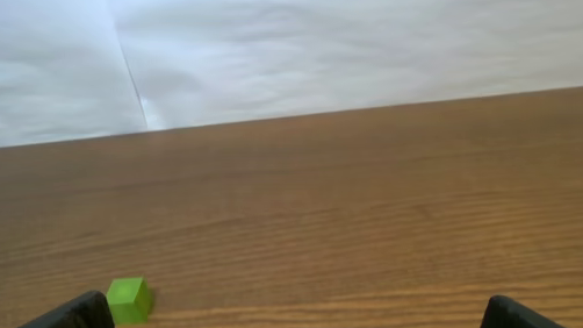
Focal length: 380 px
Prompt: Forward distance along the gripper's axis, fingertips to the green cube seen at [129, 297]? (in cm)
Response: approx. 12.8cm

Prompt: To center the gripper on the green cube seen at [129, 297], go left or right?
Response: left

